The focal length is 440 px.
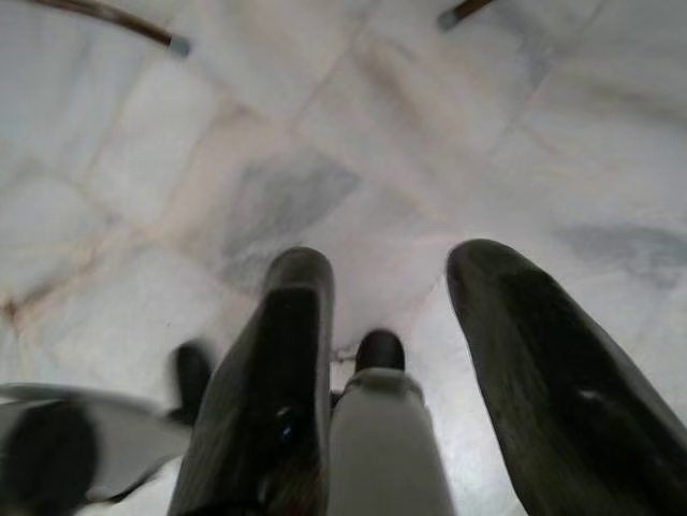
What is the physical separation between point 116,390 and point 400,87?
2.071 feet

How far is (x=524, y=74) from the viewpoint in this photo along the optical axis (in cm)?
64.3

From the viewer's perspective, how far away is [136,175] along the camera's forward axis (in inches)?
26.98

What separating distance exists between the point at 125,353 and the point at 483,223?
1.872 feet

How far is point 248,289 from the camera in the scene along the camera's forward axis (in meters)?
0.653

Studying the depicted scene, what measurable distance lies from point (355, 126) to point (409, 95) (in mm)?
94

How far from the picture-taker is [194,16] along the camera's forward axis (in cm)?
70.4

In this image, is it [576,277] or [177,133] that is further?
[177,133]

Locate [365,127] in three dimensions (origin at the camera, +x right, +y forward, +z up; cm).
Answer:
(3.3, 65.8, 19.2)

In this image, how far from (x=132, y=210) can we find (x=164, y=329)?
7.63 inches

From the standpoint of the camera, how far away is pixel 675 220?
2.007 ft

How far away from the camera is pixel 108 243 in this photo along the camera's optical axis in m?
0.676

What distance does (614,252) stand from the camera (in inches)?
24.15

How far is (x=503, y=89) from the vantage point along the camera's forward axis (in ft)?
2.112

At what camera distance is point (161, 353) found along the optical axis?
2.147ft

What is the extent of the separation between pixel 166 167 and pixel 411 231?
39.4 cm

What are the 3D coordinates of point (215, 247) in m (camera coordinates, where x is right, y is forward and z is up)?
(-0.196, 0.663, 0.010)

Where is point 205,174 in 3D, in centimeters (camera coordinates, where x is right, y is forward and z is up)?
(-21.5, 67.5, 12.4)

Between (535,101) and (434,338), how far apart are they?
1.239 ft
